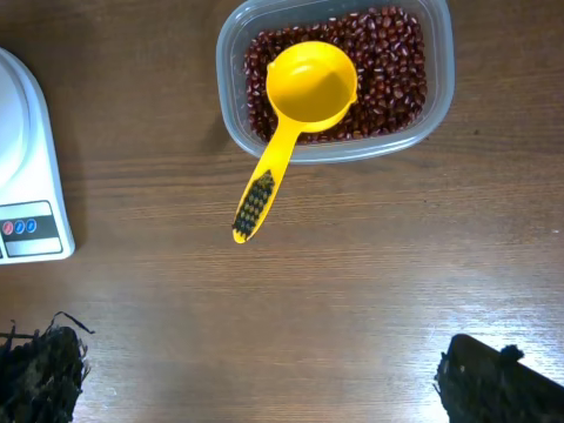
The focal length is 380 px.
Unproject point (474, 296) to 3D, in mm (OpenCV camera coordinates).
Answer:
(168, 75, 341)

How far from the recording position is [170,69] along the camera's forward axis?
1.159 feet

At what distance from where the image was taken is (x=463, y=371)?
3.49 inches

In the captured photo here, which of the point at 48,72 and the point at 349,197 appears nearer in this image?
the point at 349,197

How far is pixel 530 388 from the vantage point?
69 mm

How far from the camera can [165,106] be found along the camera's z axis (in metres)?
0.358

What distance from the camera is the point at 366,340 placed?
0.359 meters

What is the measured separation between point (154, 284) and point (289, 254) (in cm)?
14.3

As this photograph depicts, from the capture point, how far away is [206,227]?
36.7 cm

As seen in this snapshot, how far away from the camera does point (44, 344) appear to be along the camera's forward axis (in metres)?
0.079

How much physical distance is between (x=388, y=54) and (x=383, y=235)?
15.1 cm

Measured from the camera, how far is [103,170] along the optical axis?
1.230 ft

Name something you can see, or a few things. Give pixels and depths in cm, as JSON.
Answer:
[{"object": "container", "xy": [234, 118], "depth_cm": 27.9}, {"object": "scoop", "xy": [307, 85], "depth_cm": 28.3}, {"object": "scale", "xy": [4, 175], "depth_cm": 35.3}]

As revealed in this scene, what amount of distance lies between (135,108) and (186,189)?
9.3 centimetres

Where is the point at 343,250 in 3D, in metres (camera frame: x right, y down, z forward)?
(0.056, 0.036, 0.352)

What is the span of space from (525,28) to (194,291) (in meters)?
0.368

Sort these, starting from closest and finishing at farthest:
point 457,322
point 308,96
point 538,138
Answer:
point 308,96, point 538,138, point 457,322

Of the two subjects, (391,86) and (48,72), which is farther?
(48,72)
